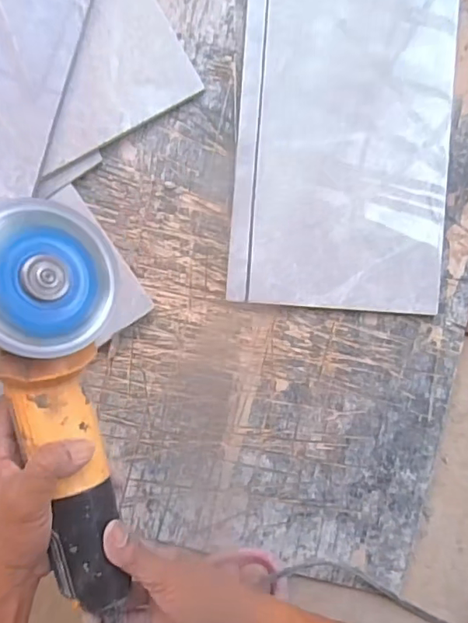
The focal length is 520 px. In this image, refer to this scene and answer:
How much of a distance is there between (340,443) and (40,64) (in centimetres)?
44.7

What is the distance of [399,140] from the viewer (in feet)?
1.639

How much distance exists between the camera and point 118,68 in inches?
19.70

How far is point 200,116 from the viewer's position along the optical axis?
51.1 centimetres

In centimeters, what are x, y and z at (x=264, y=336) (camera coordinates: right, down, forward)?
(3.0, 2.6, 50.2)

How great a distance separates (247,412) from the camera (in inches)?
19.62

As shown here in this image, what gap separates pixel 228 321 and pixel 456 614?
35.1 centimetres

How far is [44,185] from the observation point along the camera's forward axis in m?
0.489

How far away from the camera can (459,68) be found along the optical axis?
510 mm

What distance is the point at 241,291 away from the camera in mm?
495

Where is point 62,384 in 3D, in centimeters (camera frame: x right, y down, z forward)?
(-11.7, 5.1, 35.8)

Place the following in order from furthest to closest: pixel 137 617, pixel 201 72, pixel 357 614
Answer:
pixel 201 72 > pixel 357 614 > pixel 137 617

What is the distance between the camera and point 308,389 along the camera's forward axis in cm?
49.8

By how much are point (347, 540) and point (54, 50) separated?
1.727 feet

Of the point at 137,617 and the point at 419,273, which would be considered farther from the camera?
the point at 419,273

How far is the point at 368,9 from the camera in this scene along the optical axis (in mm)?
501

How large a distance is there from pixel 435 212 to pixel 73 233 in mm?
337

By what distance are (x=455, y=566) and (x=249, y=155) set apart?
439 mm

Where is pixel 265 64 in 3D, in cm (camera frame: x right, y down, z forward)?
(3.0, -23.1, 50.5)

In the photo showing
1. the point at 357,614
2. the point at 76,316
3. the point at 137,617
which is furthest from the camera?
the point at 357,614

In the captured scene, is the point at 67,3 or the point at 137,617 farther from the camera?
the point at 67,3

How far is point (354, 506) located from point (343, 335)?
166 mm

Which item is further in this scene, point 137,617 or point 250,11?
point 250,11
